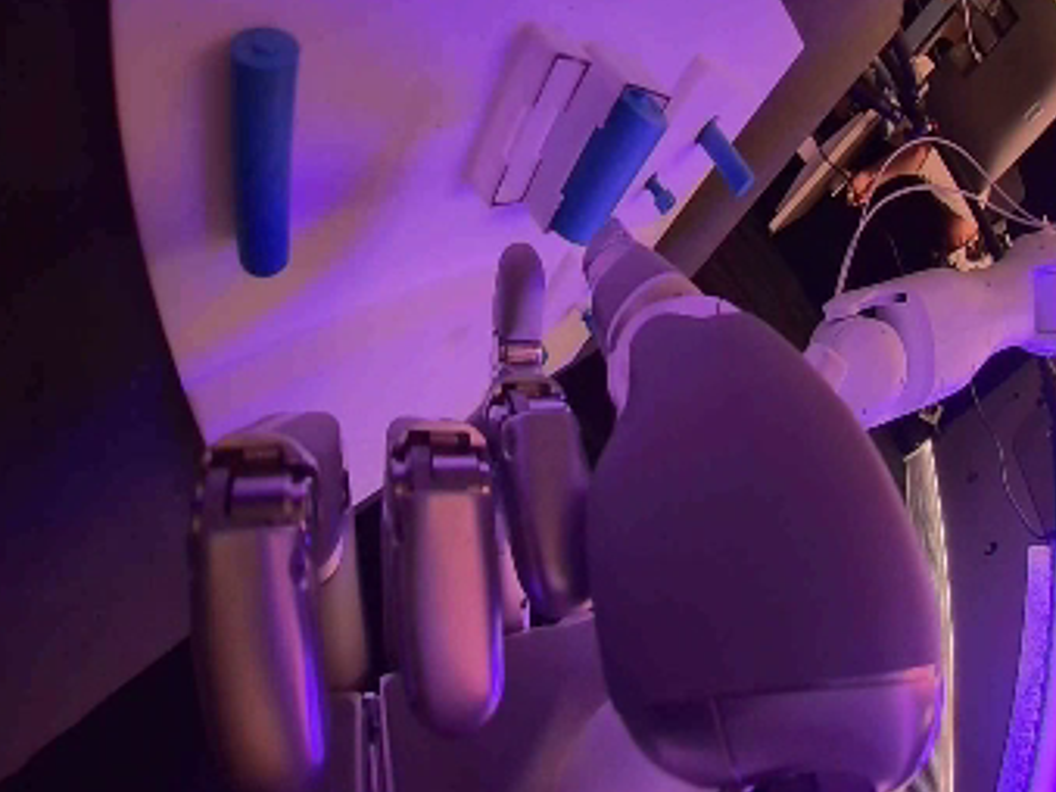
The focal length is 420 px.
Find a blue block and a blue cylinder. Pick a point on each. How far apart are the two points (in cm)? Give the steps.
Blue block: at (605, 163), depth ≈ 15.6 cm
Blue cylinder: at (263, 144), depth ≈ 6.5 cm
Gap across the image ≈ 7.7 cm
Depth gap = 15.6 − 6.5 = 9.1 cm
Total distance = √(gap across the image² + depth gap²) = √(7.7² + 9.1²) = 11.9 cm
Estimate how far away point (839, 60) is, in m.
0.387
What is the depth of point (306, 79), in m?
0.075
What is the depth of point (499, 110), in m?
0.128
